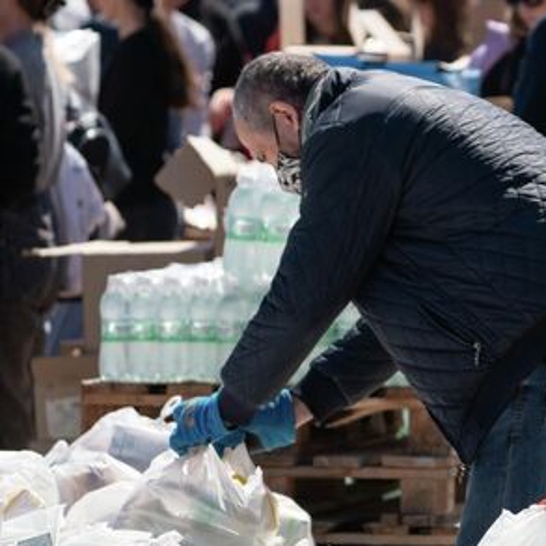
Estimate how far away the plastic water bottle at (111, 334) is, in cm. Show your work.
Edges: (116, 275), (112, 381)
Real span ≈ 29.9 cm
Span in pixels = √((116 − 112)² + (381 − 275)²) = 106 px
Focal length ≈ 4300 px
Depth = focal length × real span / span in pixels = 4300 × 29.9 / 106 = 1212.9 cm
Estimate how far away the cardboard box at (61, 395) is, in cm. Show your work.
Edges: (64, 354), (67, 439)
Real span ≈ 26.3 cm
Span in pixels = √((67 − 64)² + (439 − 354)²) = 85 px
Depth = focal length × real span / span in pixels = 4300 × 26.3 / 85 = 1330.5 cm
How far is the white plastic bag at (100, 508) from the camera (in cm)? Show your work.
Edges: (64, 517), (134, 491)
Real span ≈ 17.4 cm
Span in pixels = √((134 − 64)² + (517 − 491)²) = 75 px
Depth = focal length × real span / span in pixels = 4300 × 17.4 / 75 = 997.6 cm
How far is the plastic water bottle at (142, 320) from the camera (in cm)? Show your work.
Edges: (145, 273), (144, 382)
Real span ≈ 30.3 cm
Span in pixels = √((145 − 144)² + (382 − 273)²) = 109 px
Depth = focal length × real span / span in pixels = 4300 × 30.3 / 109 = 1195.3 cm
